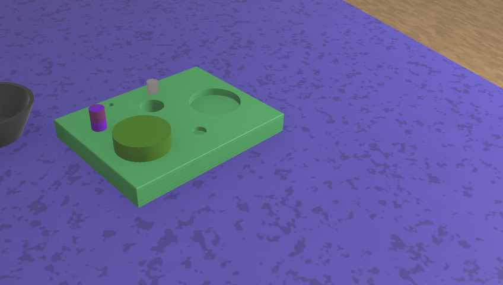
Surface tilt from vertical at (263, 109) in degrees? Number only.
90
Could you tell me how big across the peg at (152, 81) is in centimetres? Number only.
1.1
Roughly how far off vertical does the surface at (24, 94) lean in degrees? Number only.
23
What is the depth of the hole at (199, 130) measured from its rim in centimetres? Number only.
0.4
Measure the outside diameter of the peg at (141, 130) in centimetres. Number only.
4.8
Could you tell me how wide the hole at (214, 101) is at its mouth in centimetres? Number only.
5.0
